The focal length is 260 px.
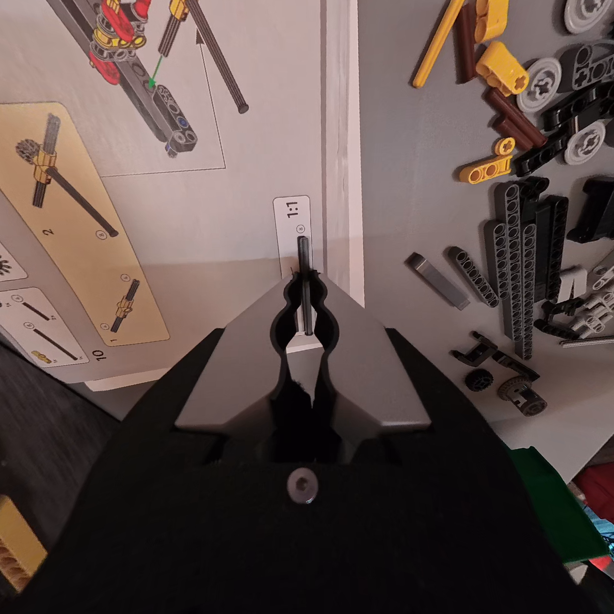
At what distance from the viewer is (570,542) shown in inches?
6.97

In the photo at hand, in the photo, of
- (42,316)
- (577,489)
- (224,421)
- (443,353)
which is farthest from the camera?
(577,489)

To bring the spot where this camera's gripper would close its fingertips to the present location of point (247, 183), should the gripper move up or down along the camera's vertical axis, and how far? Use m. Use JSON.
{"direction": "up", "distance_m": 0.044}

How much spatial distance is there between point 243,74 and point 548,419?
390mm

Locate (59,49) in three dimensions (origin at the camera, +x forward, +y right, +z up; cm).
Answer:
(8.8, -8.5, 8.8)

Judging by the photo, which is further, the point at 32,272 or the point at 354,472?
the point at 32,272

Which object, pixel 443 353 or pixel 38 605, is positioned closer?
pixel 38 605

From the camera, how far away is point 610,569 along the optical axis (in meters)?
1.70

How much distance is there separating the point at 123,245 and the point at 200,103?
0.07m

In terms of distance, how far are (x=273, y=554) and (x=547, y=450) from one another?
42.2 cm

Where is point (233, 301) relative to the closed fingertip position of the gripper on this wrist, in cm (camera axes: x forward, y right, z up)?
(0.1, -4.4, -1.1)

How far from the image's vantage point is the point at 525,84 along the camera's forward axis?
10.9 cm

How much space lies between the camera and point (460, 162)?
0.13m

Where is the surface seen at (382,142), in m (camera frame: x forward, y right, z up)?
(0.121, 0.036, 0.078)

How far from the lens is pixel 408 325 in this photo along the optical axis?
18.2 cm

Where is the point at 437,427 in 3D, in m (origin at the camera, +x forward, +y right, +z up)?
(0.064, 0.033, -0.030)

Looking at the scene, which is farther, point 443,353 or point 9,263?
point 443,353

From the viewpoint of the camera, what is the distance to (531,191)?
0.13m

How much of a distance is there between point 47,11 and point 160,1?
3.5cm

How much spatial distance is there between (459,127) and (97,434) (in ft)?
0.91

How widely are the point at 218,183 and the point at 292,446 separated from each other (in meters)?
0.19

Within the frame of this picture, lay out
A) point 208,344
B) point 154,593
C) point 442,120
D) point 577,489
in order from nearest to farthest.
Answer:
1. point 154,593
2. point 208,344
3. point 442,120
4. point 577,489

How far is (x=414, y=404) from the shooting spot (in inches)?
2.74

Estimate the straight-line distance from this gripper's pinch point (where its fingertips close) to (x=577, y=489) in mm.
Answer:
3242

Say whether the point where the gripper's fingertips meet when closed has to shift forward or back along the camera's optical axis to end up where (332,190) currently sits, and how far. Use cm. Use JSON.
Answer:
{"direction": "back", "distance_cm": 2.3}

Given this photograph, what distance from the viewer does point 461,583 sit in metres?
0.04

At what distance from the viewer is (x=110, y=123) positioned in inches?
4.02
